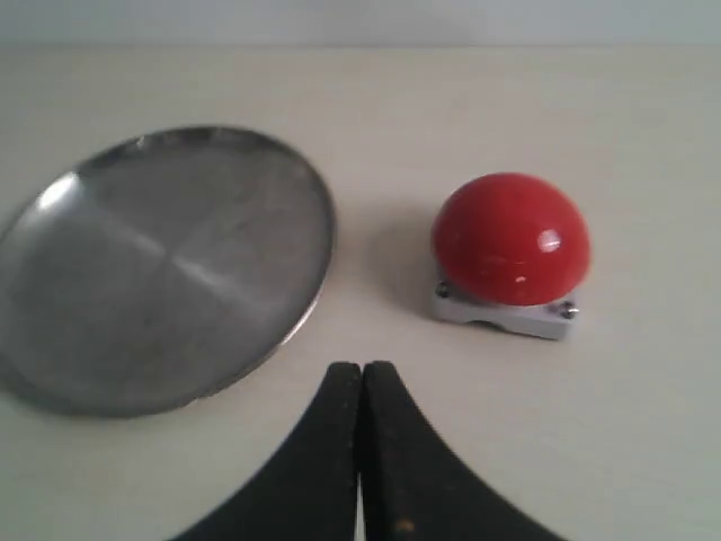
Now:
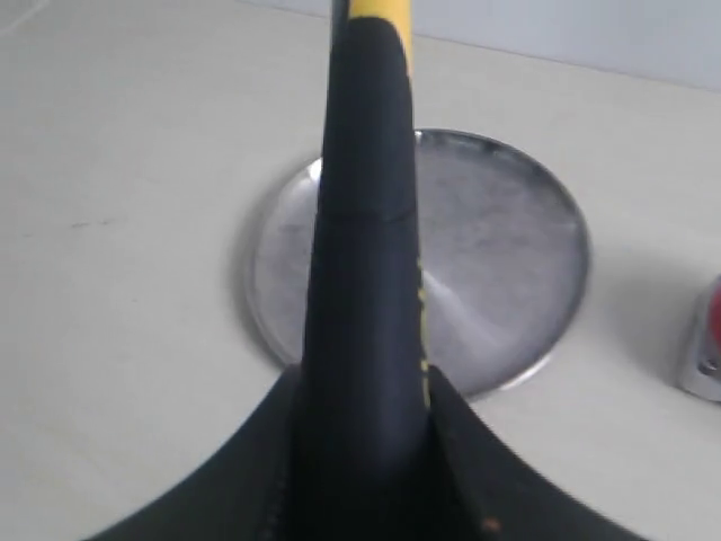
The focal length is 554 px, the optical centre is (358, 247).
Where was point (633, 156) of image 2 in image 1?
[382, 112]
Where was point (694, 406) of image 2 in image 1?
[449, 331]
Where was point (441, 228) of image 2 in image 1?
[200, 220]
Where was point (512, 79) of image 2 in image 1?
[266, 61]
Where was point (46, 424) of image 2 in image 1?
out of view
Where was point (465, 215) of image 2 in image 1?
[224, 202]
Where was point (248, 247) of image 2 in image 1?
out of view
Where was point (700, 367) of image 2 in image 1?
[437, 292]
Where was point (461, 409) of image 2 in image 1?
on the gripper
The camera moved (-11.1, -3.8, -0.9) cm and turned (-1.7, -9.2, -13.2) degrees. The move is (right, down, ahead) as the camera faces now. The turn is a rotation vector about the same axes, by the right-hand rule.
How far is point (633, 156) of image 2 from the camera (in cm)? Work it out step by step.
Match in image 1: (382, 112)
Lens distortion: small
Without the rotation = (382, 112) rotated by (1.7, 9.2, 13.2) degrees = (506, 111)
Parallax in x = 506 - 633 = -127 px
Pixels from centre = 506 - 358 = 148 px
Depth = (focal length * move right - pixels from centre * move ahead) / parallax = (554 * (-11.1) - 148 * (-0.9)) / (-127) = (-6149.4 - (-133.2)) / (-127) = -6016.2 / (-127) = 47.4 cm
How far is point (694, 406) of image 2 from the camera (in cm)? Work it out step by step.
Match in image 1: (449, 331)
Lens distortion: small
Without the rotation = (449, 331) rotated by (1.7, 9.2, 13.2) degrees = (521, 347)
Parallax in x = 521 - 694 = -173 px
Pixels from centre = 521 - 358 = 163 px
Depth = (focal length * move right - pixels from centre * move ahead) / parallax = (554 * (-11.1) - 163 * (-0.9)) / (-173) = (-6149.4 - (-146.7)) / (-173) = -6002.7 / (-173) = 34.7 cm
